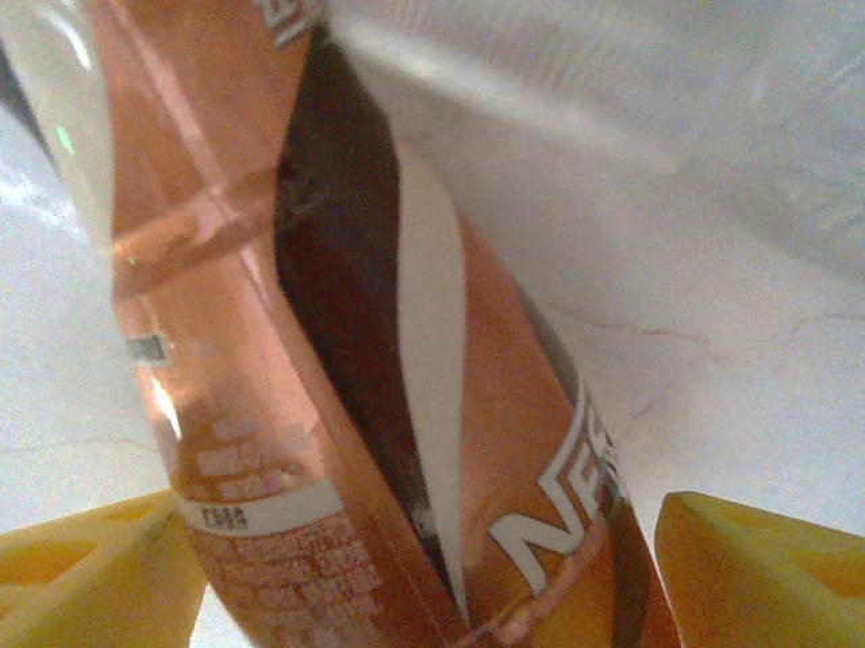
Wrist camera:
To be in line with the orange bottle near (352,405), the fingertips should slide 0.009 m left.
In the tool frame, the up-or-down offset from the tool line to the orange bottle near (352,405) is 0.041 m up.
